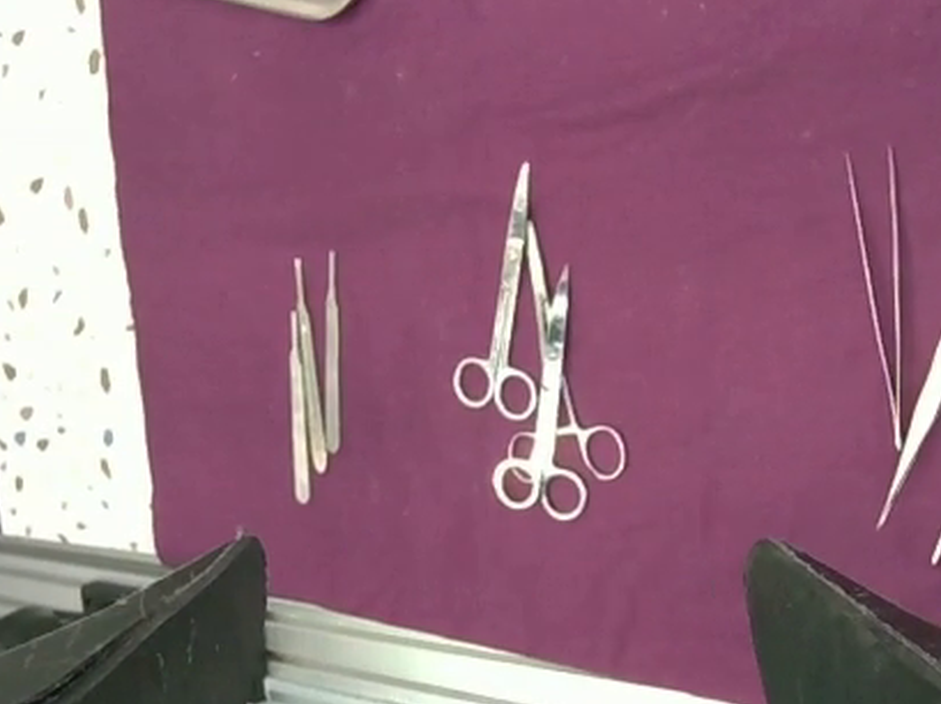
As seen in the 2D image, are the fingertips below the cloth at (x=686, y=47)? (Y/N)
Y.
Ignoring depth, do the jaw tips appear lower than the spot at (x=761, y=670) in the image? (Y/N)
N.
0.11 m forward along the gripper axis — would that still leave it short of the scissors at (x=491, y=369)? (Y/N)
Y.
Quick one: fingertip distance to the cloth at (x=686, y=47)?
~0.35 m.
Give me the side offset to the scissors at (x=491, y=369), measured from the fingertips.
0.01 m to the left.
